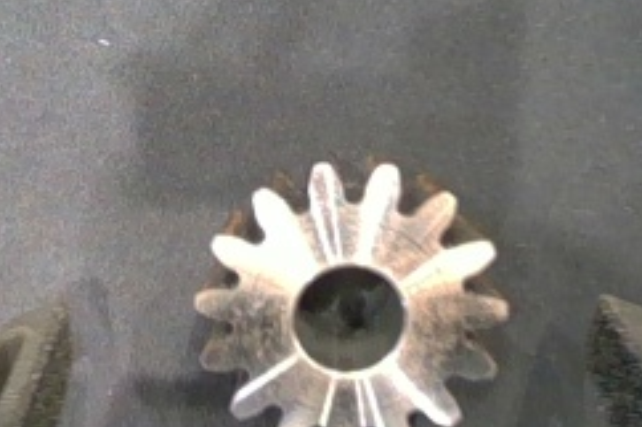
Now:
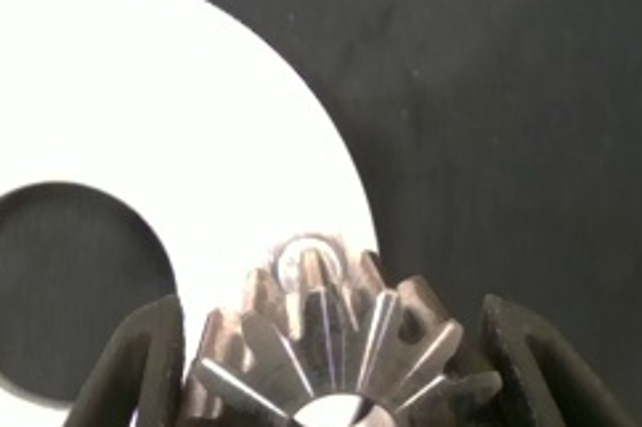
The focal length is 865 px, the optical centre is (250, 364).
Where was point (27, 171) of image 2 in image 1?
out of view
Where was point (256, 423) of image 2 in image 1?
moved
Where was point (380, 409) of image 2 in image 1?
moved
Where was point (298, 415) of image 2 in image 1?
moved
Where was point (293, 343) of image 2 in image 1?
moved
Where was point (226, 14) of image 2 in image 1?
out of view
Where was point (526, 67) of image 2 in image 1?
out of view
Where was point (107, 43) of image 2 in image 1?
out of view
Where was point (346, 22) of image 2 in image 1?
out of view
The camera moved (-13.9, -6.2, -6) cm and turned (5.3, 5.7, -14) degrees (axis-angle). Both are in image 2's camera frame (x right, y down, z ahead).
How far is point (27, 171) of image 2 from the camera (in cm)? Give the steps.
Same point in image 1: out of view, so can't triangulate
Estimated depth ≈ 18.5 cm
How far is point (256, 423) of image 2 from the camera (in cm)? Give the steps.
Same point in image 1: it moved, so can't triangulate
Estimated depth ≈ 10.5 cm
